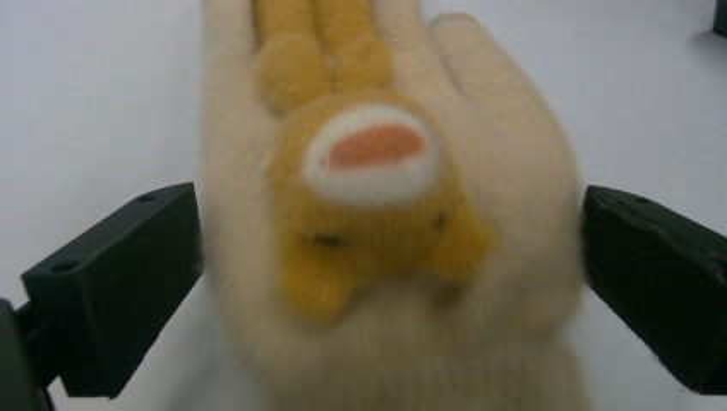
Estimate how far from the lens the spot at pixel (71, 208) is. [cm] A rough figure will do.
12 centimeters
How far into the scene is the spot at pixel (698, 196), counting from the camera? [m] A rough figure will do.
0.14 meters
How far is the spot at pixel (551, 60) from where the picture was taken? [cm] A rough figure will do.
15 centimeters
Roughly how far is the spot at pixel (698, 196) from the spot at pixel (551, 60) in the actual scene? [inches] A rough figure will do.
3 inches
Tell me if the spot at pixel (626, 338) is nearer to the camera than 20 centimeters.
yes
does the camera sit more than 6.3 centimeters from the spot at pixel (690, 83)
yes
